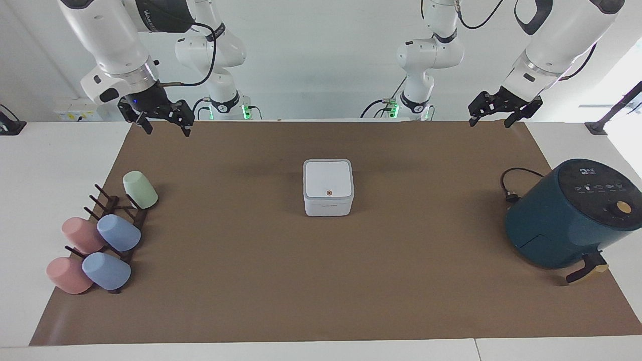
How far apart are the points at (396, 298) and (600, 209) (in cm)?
53.3
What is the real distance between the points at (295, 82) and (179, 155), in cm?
94.0
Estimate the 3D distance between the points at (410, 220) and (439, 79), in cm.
119.8
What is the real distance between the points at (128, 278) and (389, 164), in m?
0.896
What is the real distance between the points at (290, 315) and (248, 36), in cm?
138.2
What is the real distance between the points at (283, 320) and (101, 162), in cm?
86.7
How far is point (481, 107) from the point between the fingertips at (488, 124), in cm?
9.9
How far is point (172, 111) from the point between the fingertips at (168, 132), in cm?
10.4
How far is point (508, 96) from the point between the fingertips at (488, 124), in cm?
13.1
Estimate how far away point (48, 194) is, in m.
1.021
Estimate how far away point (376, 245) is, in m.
0.941
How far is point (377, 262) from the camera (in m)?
0.909
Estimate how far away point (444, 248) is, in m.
0.936
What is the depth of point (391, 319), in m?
0.818
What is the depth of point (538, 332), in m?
0.808
